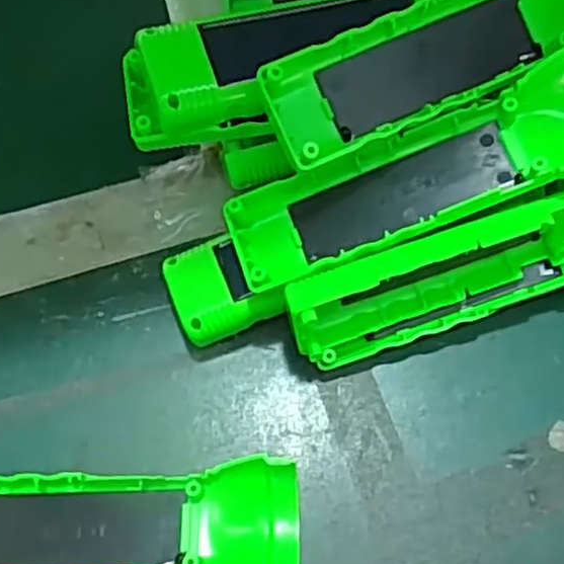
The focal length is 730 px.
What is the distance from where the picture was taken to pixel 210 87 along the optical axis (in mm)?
288

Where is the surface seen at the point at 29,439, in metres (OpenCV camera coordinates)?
(-0.110, 0.069, 0.318)

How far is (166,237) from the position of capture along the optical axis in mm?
352

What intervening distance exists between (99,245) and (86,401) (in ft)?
0.25

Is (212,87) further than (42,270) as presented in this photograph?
No

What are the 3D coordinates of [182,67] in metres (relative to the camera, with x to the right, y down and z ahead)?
(-0.038, -0.083, 0.289)

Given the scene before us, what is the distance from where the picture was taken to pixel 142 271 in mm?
346

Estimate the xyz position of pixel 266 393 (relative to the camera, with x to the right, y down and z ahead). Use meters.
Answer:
(-0.007, 0.050, 0.324)

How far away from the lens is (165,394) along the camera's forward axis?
32.5 cm

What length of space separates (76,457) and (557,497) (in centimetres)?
21.1

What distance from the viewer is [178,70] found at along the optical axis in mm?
289

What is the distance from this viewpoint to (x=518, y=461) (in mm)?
314

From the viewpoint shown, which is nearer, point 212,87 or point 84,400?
point 212,87

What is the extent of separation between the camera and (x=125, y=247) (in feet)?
1.15

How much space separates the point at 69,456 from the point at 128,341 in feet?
0.18

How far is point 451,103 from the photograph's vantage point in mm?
292

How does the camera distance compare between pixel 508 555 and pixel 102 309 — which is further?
pixel 102 309

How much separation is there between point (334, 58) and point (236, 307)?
0.355 ft

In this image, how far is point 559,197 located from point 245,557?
19.5 centimetres

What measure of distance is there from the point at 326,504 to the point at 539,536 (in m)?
0.09

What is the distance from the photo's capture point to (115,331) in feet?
1.10
